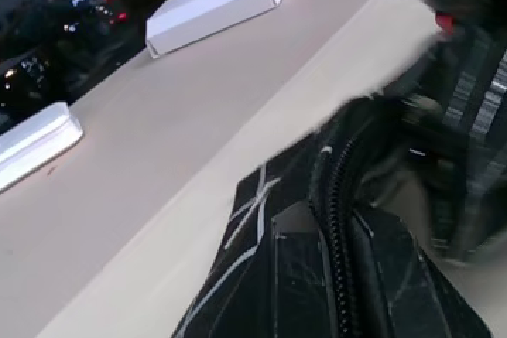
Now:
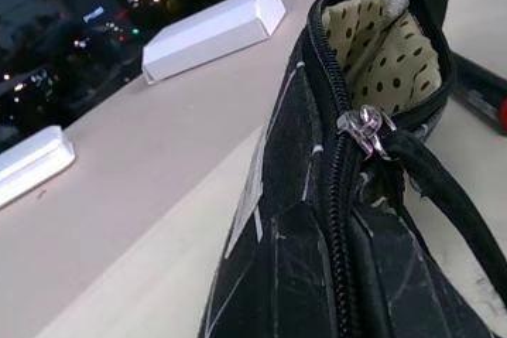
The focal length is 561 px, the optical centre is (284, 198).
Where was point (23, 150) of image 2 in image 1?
[29, 127]
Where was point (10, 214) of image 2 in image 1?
[20, 192]
